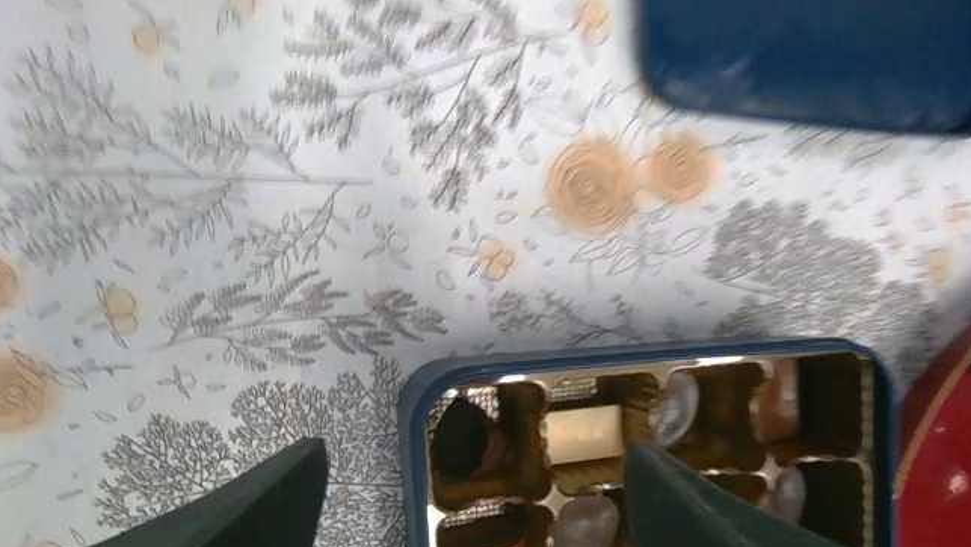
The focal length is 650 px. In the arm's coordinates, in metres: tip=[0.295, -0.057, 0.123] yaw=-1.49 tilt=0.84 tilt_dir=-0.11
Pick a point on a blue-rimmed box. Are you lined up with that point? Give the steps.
Blue-rimmed box: at (657, 354)
Spot straight below the gripper: (437, 415)
Offset right in the picture ≈ 0.078 m
Offset up in the picture ≈ 0.020 m
Picture right, in the arm's axes = (cos(yaw), sin(yaw)) = (cos(-1.49), sin(-1.49)) = (0.081, -0.997)
Picture up, in the arm's axes = (-sin(yaw), cos(yaw)) = (0.997, 0.081)
Move = offset right × picture right + offset up × picture up = 0.078 × (0.081, -0.997) + 0.020 × (0.997, 0.081) = (0.026, -0.076) m
Goal = tip + move = (0.295, -0.057) + (0.026, -0.076) = (0.321, -0.133) m
Distance to move = √(0.026² + (-0.076)²) = 0.080 m
Lined up (within 0.02 m)? 0.080 ≥ 0.02, so no
